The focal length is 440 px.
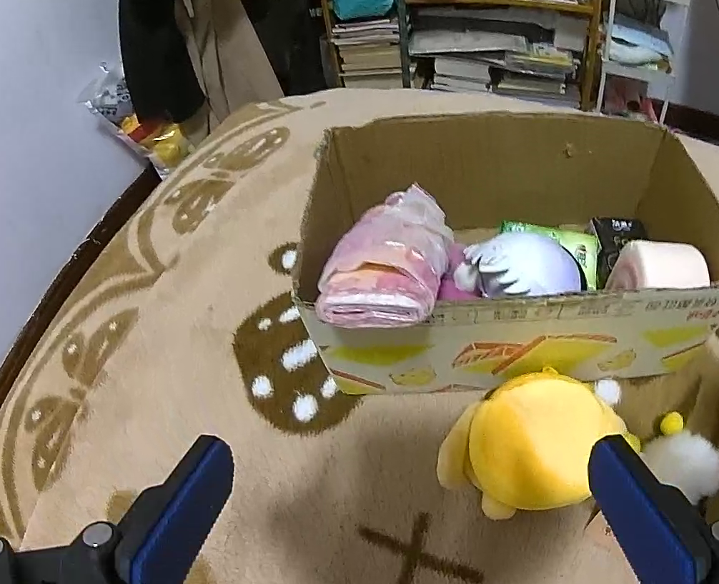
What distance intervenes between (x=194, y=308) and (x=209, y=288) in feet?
0.07

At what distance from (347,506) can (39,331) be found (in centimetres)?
113.1

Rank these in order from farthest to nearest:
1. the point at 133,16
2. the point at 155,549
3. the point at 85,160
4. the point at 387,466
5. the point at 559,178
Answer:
the point at 85,160, the point at 133,16, the point at 559,178, the point at 387,466, the point at 155,549

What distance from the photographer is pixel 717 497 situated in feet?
0.62

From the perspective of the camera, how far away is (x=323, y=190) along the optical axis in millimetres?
259

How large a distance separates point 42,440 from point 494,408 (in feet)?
1.22

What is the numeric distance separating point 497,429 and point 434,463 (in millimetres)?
57

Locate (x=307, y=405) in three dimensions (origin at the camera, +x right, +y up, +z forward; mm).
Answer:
(-35, -75, 286)

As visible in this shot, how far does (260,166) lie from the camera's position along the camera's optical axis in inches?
18.20

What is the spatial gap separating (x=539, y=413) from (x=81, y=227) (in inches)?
49.87

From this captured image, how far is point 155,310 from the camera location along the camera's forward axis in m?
0.35

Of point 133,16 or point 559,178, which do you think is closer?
point 559,178

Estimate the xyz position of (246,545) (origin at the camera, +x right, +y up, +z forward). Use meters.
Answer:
(-0.073, -0.151, 0.230)

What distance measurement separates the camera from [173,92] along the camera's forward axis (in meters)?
0.97

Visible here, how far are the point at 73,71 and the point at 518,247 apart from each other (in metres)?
1.21

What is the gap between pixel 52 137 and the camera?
888 mm

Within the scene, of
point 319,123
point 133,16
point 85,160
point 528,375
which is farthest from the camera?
point 85,160

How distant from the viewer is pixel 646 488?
71 mm

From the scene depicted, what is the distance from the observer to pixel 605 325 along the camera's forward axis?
19.7cm

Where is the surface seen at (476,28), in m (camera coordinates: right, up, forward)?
(0.280, 0.688, 0.966)

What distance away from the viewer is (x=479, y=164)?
0.958ft

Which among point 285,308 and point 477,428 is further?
point 285,308
